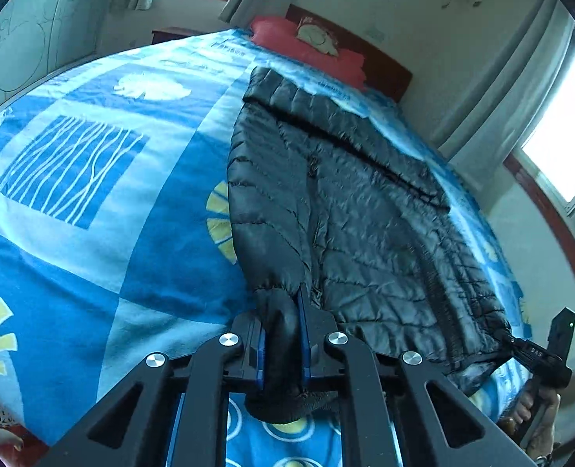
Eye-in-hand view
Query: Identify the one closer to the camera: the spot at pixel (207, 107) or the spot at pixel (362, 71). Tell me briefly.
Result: The closer one is the spot at pixel (207, 107).
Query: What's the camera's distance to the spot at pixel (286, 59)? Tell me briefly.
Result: The spot at pixel (286, 59) sits about 1041 millimetres away.
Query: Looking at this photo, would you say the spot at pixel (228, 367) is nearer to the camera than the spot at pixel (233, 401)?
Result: yes
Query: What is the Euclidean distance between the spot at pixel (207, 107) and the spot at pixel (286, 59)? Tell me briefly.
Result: 1036 millimetres or so.
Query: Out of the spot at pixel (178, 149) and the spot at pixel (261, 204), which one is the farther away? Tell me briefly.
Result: The spot at pixel (178, 149) is deeper.
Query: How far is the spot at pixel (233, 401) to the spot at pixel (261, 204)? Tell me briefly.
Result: It's about 131 millimetres.
